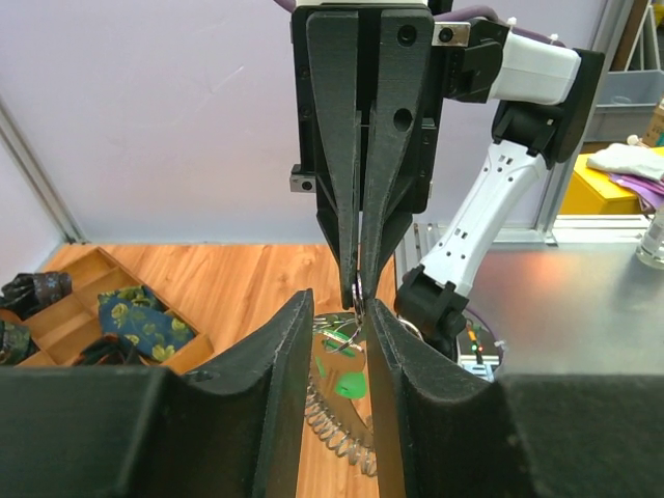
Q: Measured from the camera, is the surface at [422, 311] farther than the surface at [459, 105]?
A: Nope
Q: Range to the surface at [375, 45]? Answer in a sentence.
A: Looking through the camera, the surface at [375, 45] is about 17.1 cm away.
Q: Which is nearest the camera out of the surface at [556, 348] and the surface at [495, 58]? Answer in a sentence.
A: In the comparison between the surface at [556, 348] and the surface at [495, 58], the closer to the camera is the surface at [495, 58].
